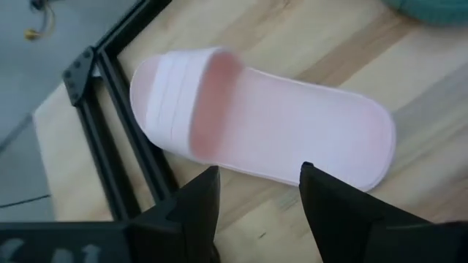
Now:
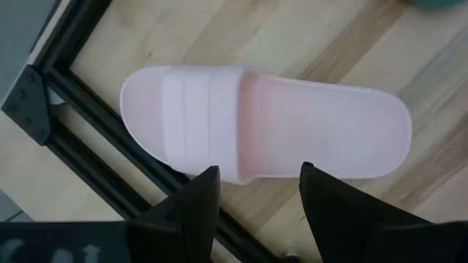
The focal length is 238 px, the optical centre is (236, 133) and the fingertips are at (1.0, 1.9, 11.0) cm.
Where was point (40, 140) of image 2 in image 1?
[73, 102]
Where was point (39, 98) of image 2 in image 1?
[86, 69]
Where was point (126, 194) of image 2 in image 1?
[110, 158]
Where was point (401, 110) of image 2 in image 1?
[384, 120]
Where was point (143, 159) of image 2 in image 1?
[133, 128]
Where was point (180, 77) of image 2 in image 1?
[172, 59]
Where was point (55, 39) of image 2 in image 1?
[113, 29]
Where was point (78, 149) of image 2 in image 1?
[94, 114]
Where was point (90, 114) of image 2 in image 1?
[113, 88]
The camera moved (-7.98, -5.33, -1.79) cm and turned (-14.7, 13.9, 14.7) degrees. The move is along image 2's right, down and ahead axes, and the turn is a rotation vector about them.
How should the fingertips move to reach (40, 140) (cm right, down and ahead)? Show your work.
In image 1: (73, 102)
Lens distortion: small
Corrected for the turn = (73, 102) rotated by (14.7, -13.9, -14.7) degrees = (-57, 87)
Disparity in x = -57 - 40 = -97 px
Pixels from centre = -57 - 236 = -293 px
Depth = (focal length × move right - pixels from centre × move ahead) / disparity = (238 × (-7.98) - (-293) × (-1.79)) / (-97) = (-1899.24 - 524.47) / (-97) = -2423.71 / (-97) = 25.0 cm
Right of the camera ≈ -20.9 cm
Down from the camera ≈ 0.7 cm
From the fingertips = (right, down, depth) - fingertips = (-20.9, 0.7, 25.0) - (1.0, 1.9, 11.0) = (-21.9, -1.2, 14.0) cm
Between the fingers? no
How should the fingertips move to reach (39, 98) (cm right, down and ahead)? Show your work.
In image 1: (86, 69)
Lens distortion: small
Corrected for the turn = (86, 69) rotated by (14.7, -13.9, -14.7) degrees = (-61, 38)
Disparity in x = -61 - 39 = -100 px
Pixels from centre = -61 - 236 = -297 px
Depth = (focal length × move right - pixels from centre × move ahead) / disparity = (238 × (-7.98) - (-297) × (-1.79)) / (-100) = (-1899.24 - 531.63) / (-100) = -2430.87 / (-100) = 24.3 cm
Right of the camera ≈ -20.5 cm
Down from the camera ≈ -3.7 cm
From the fingertips = (right, down, depth) - fingertips = (-20.5, -3.7, 24.3) - (1.0, 1.9, 11.0) = (-21.5, -5.6, 13.3) cm
Between the fingers? no
